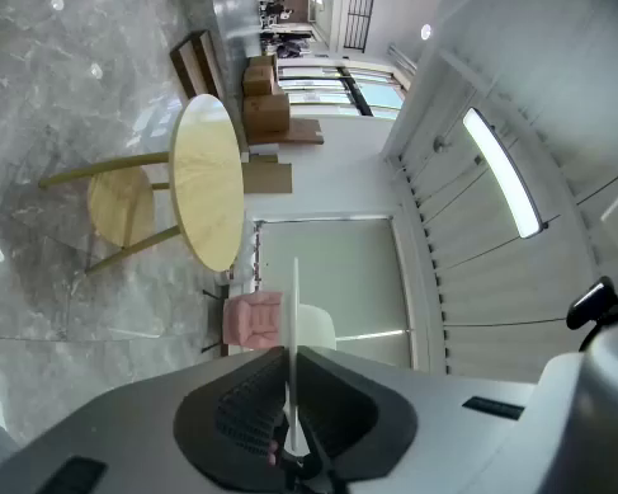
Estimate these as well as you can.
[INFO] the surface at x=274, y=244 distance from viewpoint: 2.59 meters.
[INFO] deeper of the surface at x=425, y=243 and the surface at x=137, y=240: The surface at x=425, y=243.
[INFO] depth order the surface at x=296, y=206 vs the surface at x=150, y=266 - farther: The surface at x=296, y=206.
